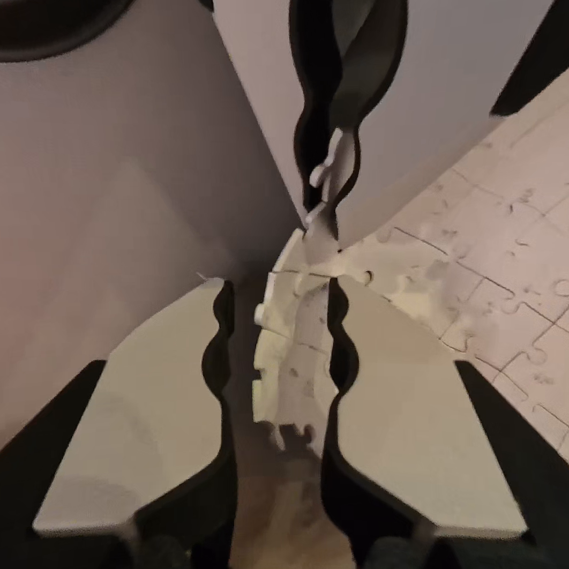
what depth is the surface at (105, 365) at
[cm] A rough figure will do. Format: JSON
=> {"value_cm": 9}
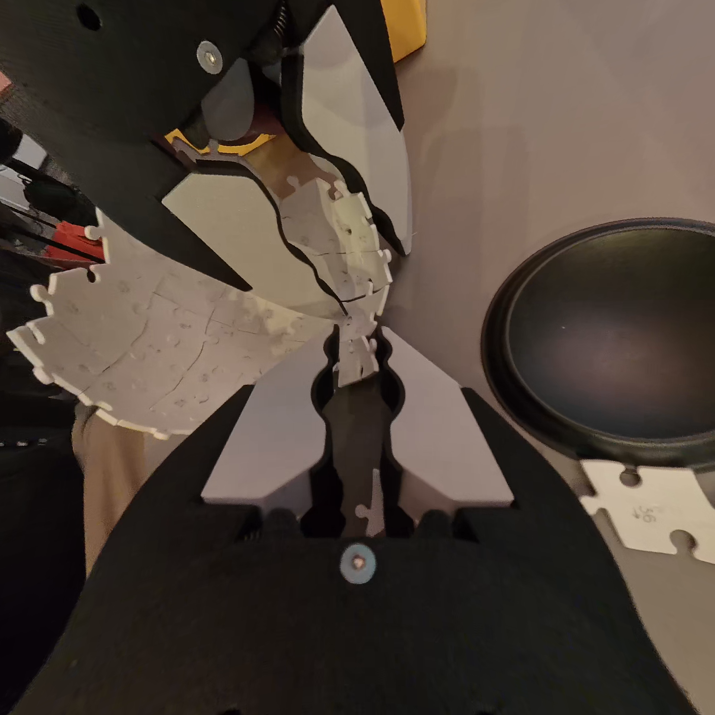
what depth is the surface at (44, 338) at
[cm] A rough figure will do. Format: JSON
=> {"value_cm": 10}
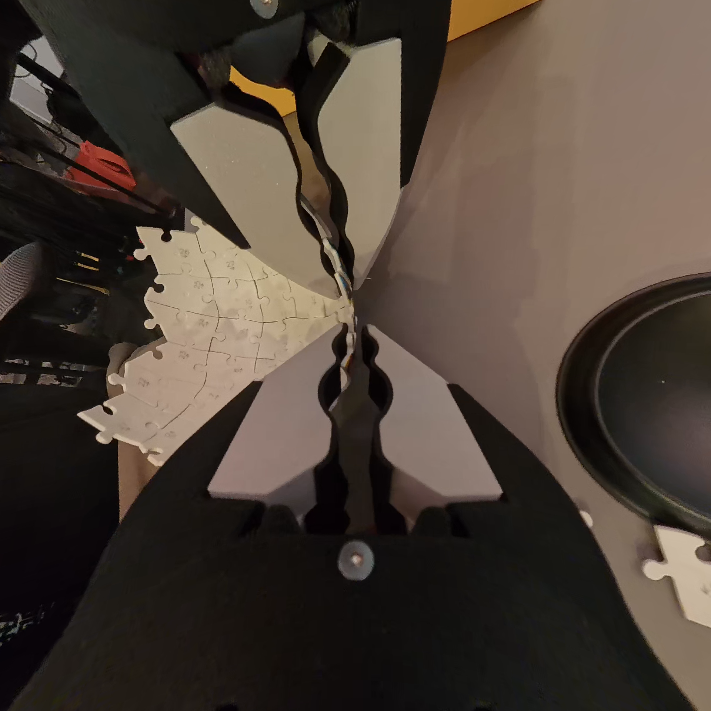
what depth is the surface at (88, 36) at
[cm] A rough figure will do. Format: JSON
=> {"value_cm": 6}
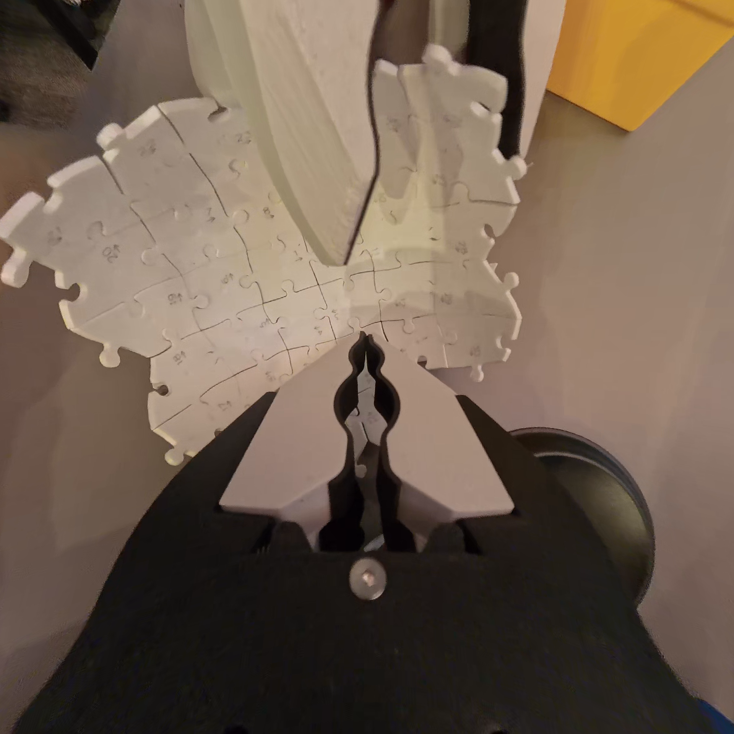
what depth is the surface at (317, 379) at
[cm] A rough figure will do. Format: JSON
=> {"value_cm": 10}
